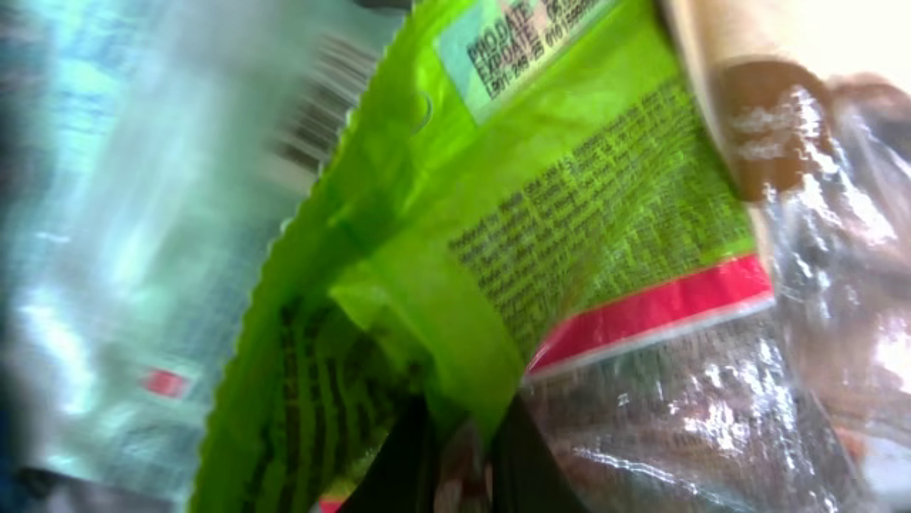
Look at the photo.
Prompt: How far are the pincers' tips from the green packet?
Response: I'd put it at 51 mm.

